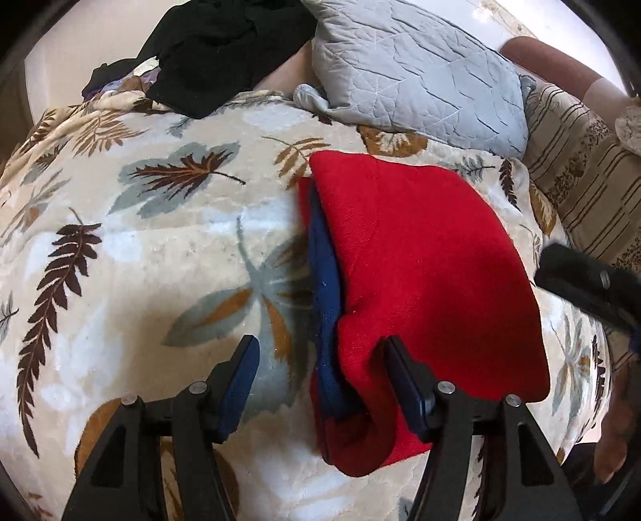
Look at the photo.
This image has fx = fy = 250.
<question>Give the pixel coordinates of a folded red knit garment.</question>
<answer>(417, 281)</answer>
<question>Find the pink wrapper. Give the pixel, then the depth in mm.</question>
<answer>Not visible</answer>
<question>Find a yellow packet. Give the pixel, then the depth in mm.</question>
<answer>Not in the image</answer>
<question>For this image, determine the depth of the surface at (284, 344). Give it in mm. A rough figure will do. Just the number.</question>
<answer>152</answer>
